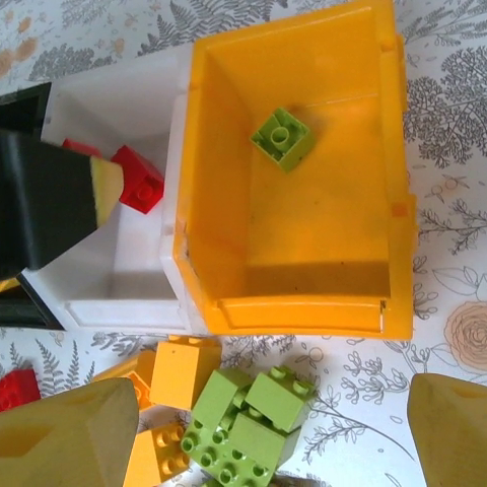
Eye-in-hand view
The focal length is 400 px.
Q: Down or up — which way should the gripper shift in the frame to retreat from the green lego at column 283, row 137?
A) down B) up
A: A)
Q: Looking at this image, is the green lego at column 283, row 137 placed to the right or the left of the sorted red lego at column 144, row 180?
A) right B) left
A: A)
Q: If you use the orange-yellow bin at column 301, row 251 as a reference, is the sorted red lego at column 144, row 180 on the left or the right in the photo?
A) left B) right
A: A)
Q: Compared to the orange-yellow bin at column 301, row 251, is the green lego at column 283, row 137 down or up on screen?
A) up B) down
A: A)
